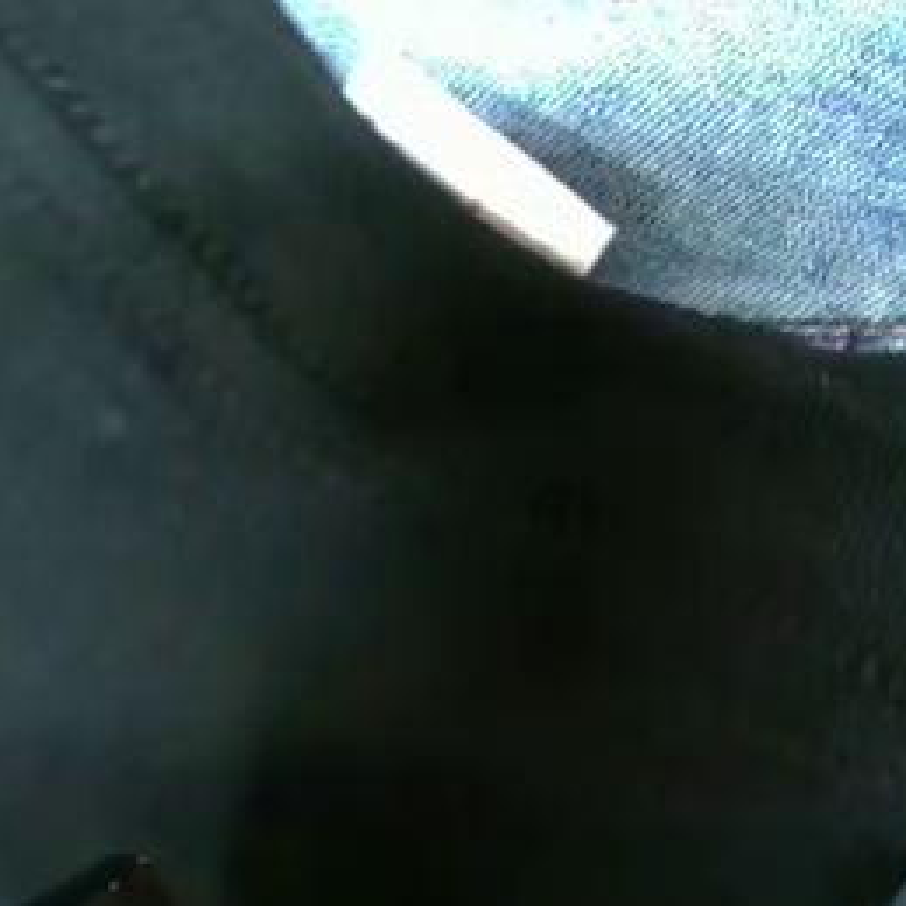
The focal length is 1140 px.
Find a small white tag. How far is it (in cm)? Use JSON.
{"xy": [494, 180], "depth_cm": 9.8}
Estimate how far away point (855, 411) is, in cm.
9.6
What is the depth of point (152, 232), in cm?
10.0
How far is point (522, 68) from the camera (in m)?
0.10
